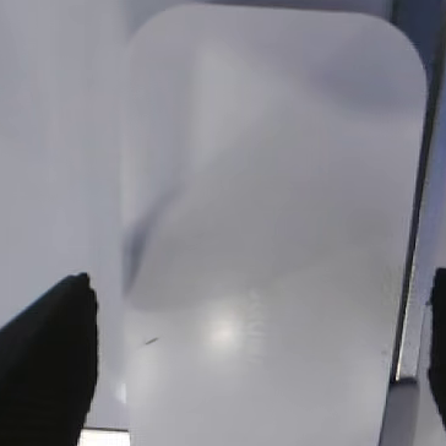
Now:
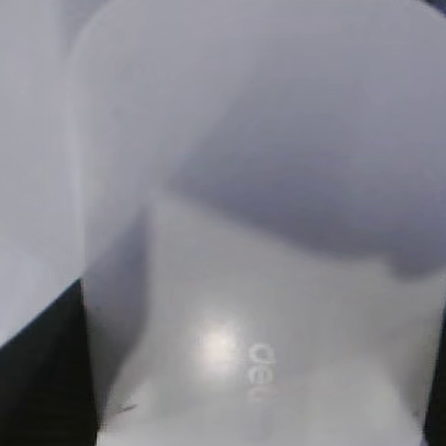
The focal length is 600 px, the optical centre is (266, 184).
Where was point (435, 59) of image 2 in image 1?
[390, 60]
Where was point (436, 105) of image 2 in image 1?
[391, 95]
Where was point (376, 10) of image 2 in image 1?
[347, 22]
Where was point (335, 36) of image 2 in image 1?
[317, 40]
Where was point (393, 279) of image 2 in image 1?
[358, 230]
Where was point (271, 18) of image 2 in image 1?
[270, 25]
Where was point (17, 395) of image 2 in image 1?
on the gripper
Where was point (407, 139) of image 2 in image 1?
[369, 119]
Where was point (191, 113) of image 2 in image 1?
[208, 93]
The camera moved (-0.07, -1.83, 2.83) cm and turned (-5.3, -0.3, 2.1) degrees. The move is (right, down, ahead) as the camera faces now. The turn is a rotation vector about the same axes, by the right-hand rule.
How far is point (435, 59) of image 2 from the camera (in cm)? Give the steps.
In image 1: (390, 60)
Lens distortion: small
Without the rotation = (390, 60) rotated by (5.3, 0.3, -2.1) degrees = (391, -4)
Disparity in y = -4 - 59 = -63 px
Pixels from centre = -4 - 184 = -188 px
Depth = (focal length * move down - pixels from centre * move ahead) / disparity = (600 * (-1.83) - (-188) * 2.83) / (-63) = (-1098 - (-532.04)) / (-63) = -565.96 / (-63) = 9.0 cm
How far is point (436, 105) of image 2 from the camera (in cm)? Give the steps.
In image 1: (391, 95)
Lens distortion: small
Without the rotation = (391, 95) rotated by (5.3, 0.3, -2.1) degrees = (392, 32)
Disparity in y = 32 - 105 = -73 px
Pixels from centre = 32 - 184 = -152 px
Depth = (focal length * move down - pixels from centre * move ahead) / disparity = (600 * (-1.83) - (-152) * 2.83) / (-73) = (-1098 - (-430.16)) / (-73) = -667.84 / (-73) = 9.1 cm
